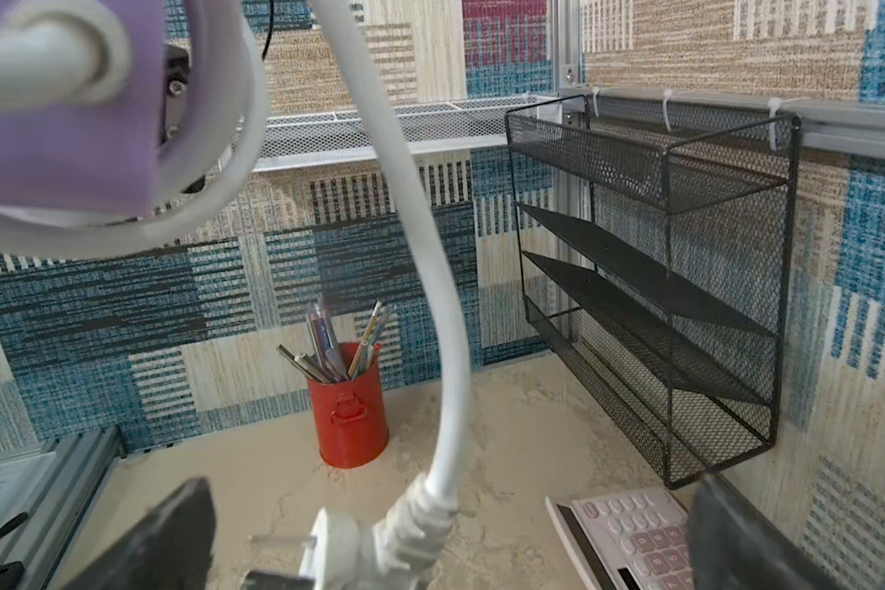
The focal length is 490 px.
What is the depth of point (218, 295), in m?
0.722
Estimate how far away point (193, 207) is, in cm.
12.8
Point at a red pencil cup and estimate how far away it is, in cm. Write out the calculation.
Pixel: (348, 405)
Edges: (344, 382), (359, 466)
Size in the image = sqrt((359 - 344)^2 + (466 - 382)^2) = 85 px
Actual size ≈ 11.1 cm
Depth = focal length * actual size / size in the image = 490 * 11.1 / 85 = 64.0 cm
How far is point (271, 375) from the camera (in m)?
0.777
